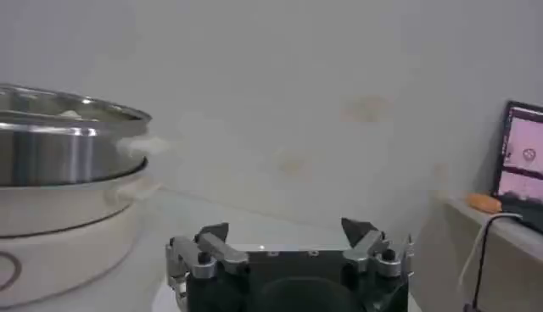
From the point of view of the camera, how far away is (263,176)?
0.700 m

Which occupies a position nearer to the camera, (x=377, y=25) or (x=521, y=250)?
(x=521, y=250)

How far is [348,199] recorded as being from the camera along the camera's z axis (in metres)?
0.696

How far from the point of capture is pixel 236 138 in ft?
2.255

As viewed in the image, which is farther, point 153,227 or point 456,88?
point 456,88

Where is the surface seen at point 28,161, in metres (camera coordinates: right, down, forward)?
(-0.244, 0.001, 0.272)

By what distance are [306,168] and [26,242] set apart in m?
0.530

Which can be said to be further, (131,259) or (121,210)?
(131,259)

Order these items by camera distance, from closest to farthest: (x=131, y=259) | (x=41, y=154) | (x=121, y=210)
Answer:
(x=41, y=154), (x=121, y=210), (x=131, y=259)

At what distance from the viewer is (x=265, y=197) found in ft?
2.329

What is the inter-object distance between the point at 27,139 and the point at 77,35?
577mm

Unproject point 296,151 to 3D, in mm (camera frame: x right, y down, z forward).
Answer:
(56, -21, 681)

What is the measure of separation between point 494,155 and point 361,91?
1.156ft

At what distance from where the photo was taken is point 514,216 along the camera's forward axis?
525mm

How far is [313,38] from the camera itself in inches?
24.81

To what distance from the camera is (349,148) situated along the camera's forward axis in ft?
2.200

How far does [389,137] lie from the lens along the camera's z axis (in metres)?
0.659

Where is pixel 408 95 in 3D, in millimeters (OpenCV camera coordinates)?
(313, -150, 638)

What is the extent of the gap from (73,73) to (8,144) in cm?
55.8

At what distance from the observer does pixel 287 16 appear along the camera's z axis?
2.081 feet

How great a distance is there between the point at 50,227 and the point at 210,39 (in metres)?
0.514

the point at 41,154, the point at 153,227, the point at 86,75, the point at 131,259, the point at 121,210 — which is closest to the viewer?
the point at 41,154

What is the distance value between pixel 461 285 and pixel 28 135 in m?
0.714
